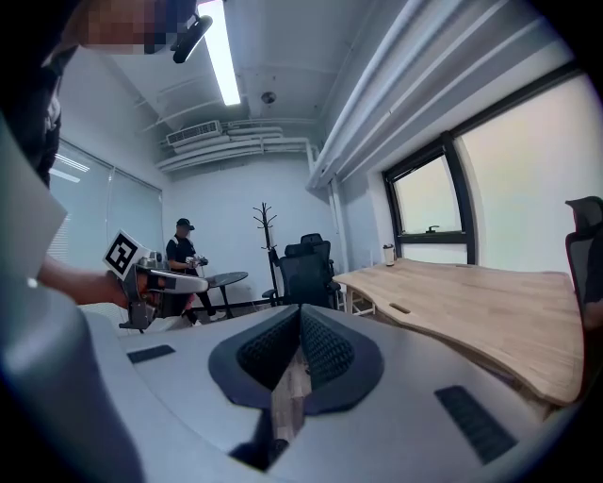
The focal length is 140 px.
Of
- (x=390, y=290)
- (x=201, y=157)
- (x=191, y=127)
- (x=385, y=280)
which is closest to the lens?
(x=390, y=290)

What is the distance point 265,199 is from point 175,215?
169.8 centimetres

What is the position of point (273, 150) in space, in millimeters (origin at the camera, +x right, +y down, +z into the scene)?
(-505, -1508, 2230)

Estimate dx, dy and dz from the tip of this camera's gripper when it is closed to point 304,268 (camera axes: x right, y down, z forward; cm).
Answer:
(2.9, 28.9, 145.2)

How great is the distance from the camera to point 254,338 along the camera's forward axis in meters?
0.061

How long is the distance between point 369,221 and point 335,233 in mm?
710

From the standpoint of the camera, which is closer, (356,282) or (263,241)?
(356,282)

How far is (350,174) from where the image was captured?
195.3 cm

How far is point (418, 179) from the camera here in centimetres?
119.9

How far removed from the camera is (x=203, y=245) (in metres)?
2.159

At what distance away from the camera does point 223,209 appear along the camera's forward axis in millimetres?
2253

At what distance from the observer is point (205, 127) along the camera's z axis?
1.580m

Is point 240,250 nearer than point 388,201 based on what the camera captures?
No

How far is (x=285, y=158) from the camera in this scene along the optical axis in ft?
8.097

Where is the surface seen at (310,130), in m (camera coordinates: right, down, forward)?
(0.149, -2.095, 2.421)

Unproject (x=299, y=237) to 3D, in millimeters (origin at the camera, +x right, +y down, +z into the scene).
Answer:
(-64, -4, 2438)

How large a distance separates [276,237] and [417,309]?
2151 mm

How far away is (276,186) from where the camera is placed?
2.423 meters

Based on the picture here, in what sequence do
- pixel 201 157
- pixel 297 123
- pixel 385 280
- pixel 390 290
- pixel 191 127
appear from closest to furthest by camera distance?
1. pixel 390 290
2. pixel 385 280
3. pixel 191 127
4. pixel 201 157
5. pixel 297 123

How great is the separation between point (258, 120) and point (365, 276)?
273.0 centimetres

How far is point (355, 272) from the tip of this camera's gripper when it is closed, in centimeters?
119.3

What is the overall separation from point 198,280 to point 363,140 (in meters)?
1.668

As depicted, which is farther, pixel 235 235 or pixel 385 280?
pixel 235 235

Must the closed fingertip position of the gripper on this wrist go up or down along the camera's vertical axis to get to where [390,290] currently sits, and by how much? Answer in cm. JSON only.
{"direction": "down", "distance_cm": 24.1}

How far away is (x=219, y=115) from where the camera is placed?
5.583ft

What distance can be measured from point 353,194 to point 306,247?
1.070 metres

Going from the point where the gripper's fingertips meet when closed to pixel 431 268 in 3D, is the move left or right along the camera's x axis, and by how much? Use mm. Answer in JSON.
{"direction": "right", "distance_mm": 934}
